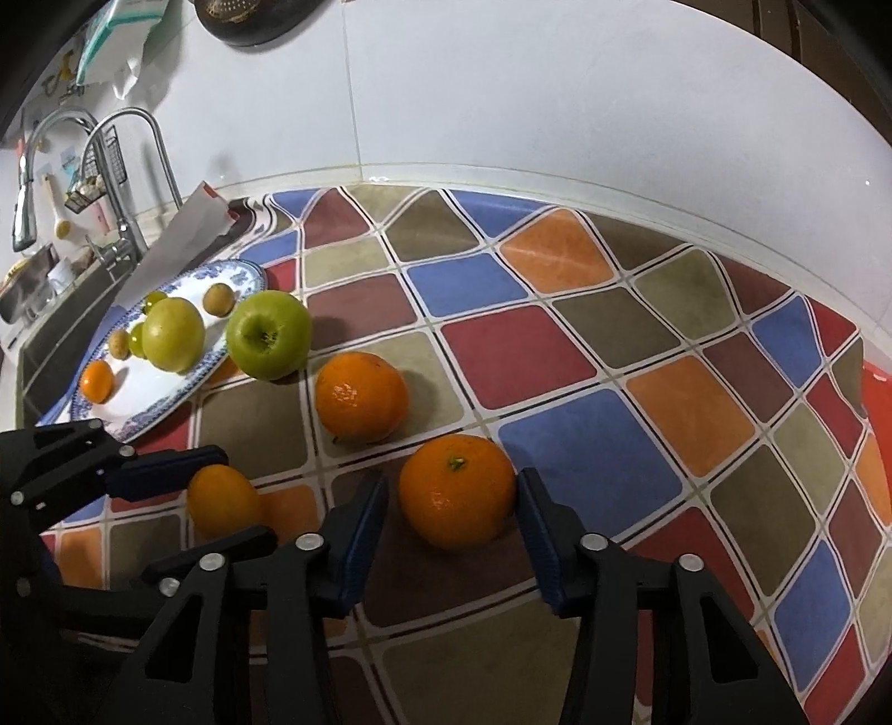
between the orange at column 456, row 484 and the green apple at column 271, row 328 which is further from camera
green apple
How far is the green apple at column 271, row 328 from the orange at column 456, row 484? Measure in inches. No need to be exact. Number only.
5
